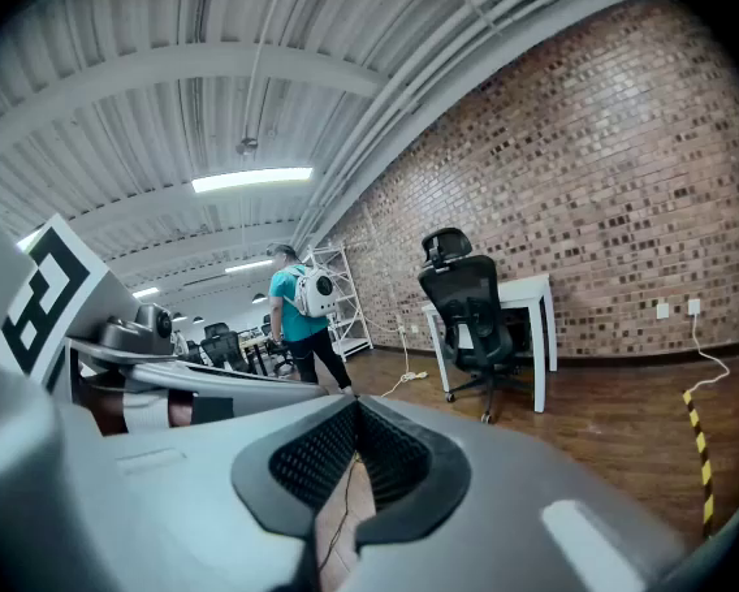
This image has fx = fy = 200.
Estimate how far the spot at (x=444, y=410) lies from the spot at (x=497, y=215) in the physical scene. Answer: Best guess: 1.57 meters.
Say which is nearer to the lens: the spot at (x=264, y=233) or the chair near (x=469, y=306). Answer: The chair near (x=469, y=306) is in front.
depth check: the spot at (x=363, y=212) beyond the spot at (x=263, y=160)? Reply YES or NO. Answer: YES
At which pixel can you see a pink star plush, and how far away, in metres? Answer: I can't spot any pink star plush.
